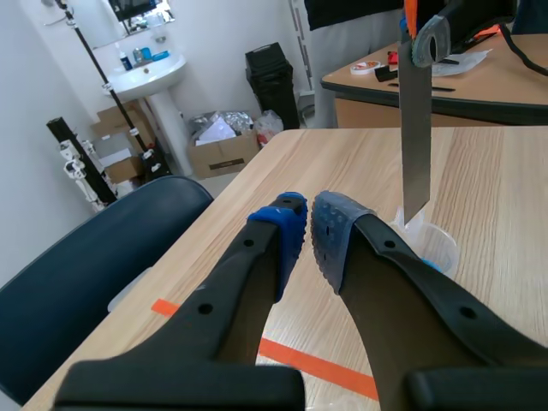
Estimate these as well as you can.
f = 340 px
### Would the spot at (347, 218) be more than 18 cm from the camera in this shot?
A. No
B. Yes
A

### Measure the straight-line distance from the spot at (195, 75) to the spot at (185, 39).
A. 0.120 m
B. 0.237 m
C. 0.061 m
B

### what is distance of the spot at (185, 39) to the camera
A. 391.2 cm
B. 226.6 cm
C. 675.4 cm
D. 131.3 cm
B

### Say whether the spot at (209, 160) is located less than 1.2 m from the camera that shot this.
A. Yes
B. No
B

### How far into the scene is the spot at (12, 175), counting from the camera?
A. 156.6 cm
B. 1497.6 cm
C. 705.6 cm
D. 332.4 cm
A

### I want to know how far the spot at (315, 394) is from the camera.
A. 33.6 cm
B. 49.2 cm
A

